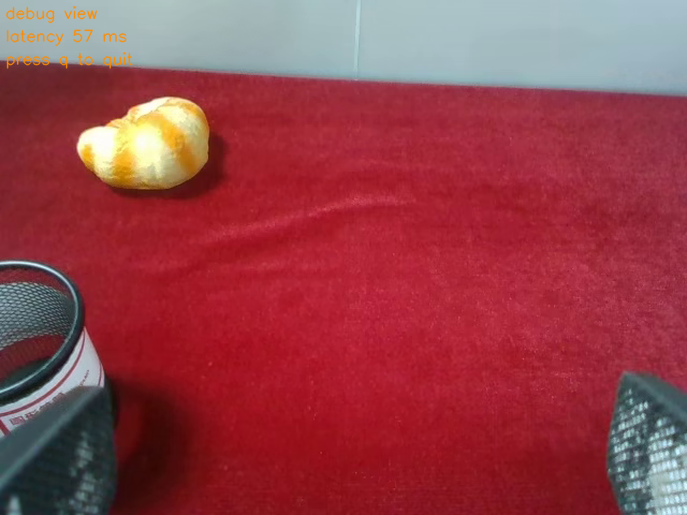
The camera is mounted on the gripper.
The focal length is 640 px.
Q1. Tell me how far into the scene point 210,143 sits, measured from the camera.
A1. 59.4 centimeters

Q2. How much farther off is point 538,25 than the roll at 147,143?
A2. 12.3 centimeters

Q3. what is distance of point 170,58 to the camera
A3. 68.7 centimeters

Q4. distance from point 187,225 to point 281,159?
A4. 11.0 centimeters

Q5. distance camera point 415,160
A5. 57.8 centimeters

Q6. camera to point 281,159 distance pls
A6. 57.9 centimeters

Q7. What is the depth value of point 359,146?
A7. 59.2 centimeters

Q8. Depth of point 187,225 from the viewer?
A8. 52.4 centimeters

